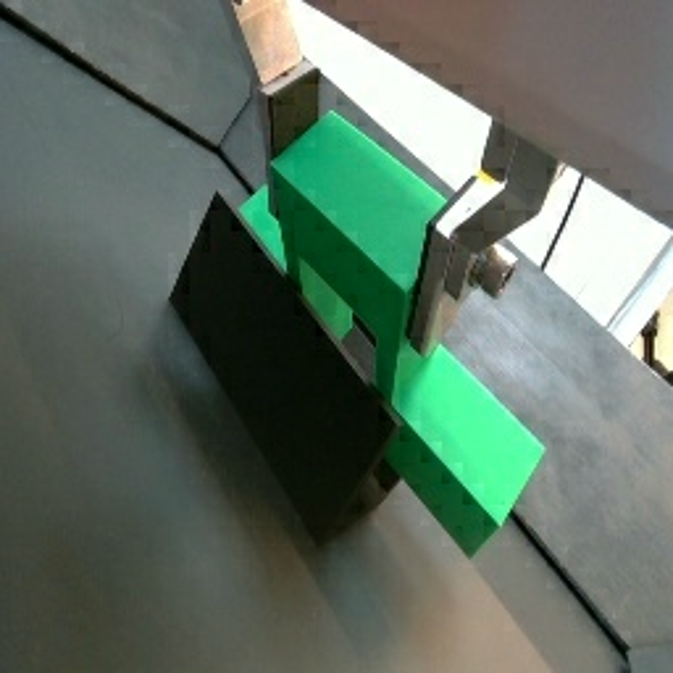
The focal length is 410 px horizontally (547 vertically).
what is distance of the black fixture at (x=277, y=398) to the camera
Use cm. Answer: around 17.1 centimeters
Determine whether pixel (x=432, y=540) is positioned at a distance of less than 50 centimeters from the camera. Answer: yes
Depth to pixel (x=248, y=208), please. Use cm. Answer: around 21.6 centimeters
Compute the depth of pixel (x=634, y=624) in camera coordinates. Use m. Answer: around 0.300 meters
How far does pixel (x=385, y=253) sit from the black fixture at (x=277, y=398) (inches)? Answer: around 2.7 inches
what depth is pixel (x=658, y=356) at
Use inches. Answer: around 32.2 inches
